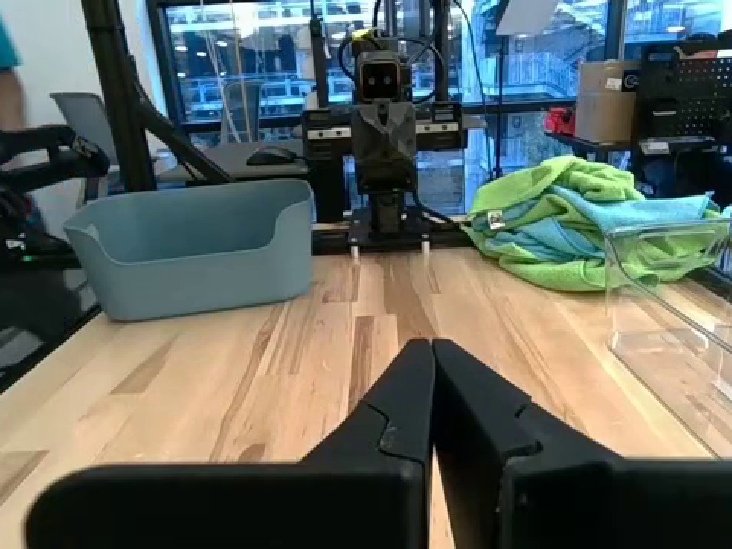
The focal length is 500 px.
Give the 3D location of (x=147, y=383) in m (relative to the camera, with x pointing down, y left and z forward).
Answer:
(0.099, 0.198, 0.457)

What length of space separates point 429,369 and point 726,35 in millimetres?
2684

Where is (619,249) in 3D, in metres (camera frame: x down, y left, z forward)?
(-0.031, -0.311, 0.589)

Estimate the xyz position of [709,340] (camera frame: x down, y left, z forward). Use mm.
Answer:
(63, -327, 452)

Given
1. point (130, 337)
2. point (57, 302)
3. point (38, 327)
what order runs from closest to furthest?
point (130, 337) < point (38, 327) < point (57, 302)

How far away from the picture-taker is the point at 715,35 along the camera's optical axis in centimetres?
204.6

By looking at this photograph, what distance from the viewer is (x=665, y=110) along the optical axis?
6.830ft

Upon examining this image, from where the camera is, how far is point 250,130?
2.955m

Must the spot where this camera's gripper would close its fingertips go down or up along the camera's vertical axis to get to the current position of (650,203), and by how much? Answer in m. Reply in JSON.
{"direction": "up", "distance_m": 0.106}

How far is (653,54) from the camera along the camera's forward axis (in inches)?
81.69

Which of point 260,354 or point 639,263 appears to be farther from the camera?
point 639,263

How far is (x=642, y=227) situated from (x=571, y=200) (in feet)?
0.315

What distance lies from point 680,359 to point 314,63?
2138mm

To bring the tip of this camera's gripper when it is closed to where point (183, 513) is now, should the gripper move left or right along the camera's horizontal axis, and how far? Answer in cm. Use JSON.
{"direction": "left", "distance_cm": 2.9}

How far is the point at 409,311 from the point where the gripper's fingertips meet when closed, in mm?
449

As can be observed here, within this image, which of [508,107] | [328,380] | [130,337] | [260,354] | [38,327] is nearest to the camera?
[328,380]

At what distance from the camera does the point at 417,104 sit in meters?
0.586

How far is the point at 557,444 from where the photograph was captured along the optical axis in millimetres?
60

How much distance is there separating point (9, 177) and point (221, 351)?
1.714 ft

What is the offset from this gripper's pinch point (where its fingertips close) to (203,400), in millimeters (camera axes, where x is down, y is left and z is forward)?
(89, 153, 318)

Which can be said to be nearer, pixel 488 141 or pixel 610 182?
pixel 610 182

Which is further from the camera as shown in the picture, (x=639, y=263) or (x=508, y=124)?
(x=508, y=124)

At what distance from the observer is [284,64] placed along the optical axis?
11.398ft

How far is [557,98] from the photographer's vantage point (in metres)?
3.629

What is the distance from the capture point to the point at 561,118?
8.890ft

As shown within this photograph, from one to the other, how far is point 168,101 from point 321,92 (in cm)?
184.8

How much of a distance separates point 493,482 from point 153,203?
0.706 metres
